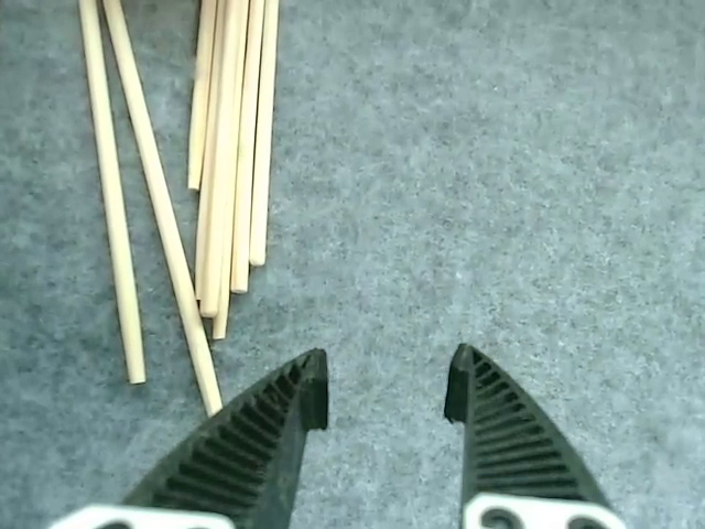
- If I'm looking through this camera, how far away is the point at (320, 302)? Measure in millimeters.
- 173 millimeters
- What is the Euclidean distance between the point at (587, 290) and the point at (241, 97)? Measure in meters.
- 0.154 meters
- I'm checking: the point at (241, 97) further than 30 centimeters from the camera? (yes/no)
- no
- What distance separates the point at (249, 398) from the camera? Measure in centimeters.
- 10.3 centimeters
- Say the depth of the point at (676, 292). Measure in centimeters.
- 21.2 centimeters
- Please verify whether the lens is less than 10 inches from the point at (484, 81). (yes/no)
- yes
